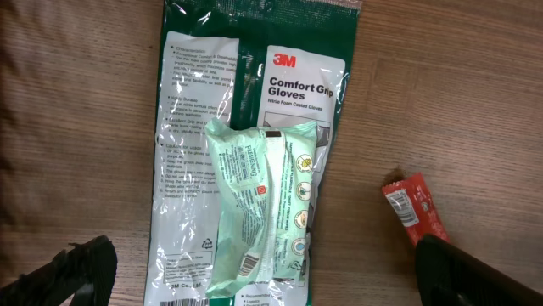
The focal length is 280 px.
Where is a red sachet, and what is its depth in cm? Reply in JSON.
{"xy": [405, 192], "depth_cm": 22.6}
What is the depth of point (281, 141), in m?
0.18
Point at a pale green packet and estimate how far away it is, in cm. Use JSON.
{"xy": [260, 155], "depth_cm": 18.0}
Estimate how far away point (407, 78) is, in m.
0.23
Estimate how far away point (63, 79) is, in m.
0.20
